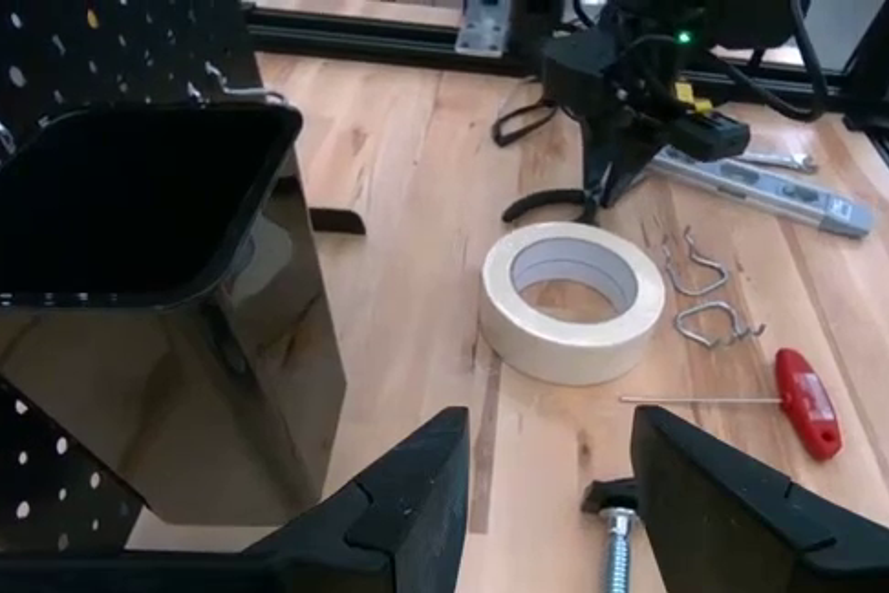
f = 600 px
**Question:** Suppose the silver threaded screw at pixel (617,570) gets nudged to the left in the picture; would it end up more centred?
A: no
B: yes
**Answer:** B

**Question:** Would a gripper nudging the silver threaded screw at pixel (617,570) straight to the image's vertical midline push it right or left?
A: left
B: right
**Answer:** A

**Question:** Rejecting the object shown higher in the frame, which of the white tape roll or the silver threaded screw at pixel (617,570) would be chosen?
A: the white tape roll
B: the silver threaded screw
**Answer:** B

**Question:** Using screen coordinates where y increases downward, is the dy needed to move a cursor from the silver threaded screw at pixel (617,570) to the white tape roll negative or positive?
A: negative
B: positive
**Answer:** A

